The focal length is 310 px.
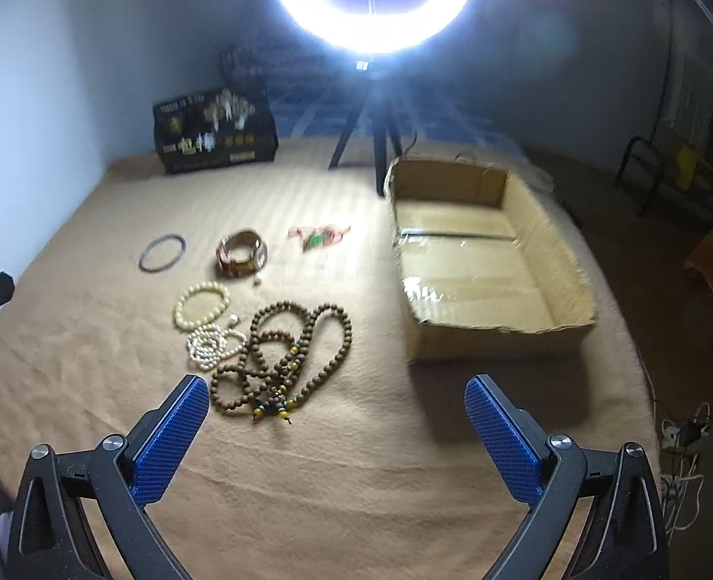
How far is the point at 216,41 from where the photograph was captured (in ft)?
2.613

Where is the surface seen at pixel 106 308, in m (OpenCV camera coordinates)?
(-0.303, 0.023, 0.281)

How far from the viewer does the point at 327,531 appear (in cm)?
15.9

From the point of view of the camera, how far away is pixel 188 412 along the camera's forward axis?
0.278 feet

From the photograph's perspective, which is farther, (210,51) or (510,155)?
(210,51)

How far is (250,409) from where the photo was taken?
220 millimetres

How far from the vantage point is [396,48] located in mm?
314

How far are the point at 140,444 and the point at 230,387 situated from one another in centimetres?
18.1

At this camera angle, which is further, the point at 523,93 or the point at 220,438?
the point at 523,93

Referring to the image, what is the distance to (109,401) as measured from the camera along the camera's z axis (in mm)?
208

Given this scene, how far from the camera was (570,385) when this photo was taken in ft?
0.733

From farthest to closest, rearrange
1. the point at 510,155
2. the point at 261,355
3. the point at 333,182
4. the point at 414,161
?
the point at 510,155, the point at 333,182, the point at 414,161, the point at 261,355

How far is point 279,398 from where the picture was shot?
0.712 feet

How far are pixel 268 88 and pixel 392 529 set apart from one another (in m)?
1.290

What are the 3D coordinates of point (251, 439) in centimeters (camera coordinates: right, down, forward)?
(-7.8, 11.4, 20.3)

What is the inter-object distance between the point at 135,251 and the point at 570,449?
481 mm

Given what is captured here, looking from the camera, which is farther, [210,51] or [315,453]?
[210,51]

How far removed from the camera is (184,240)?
36.1 centimetres

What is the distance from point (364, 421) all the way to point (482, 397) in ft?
0.459

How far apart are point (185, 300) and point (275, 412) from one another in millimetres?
163

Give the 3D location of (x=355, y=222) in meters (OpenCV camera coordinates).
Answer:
(-0.001, -0.085, 0.377)

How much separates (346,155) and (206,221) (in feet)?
0.897

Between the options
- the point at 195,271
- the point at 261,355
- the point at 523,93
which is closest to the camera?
the point at 261,355
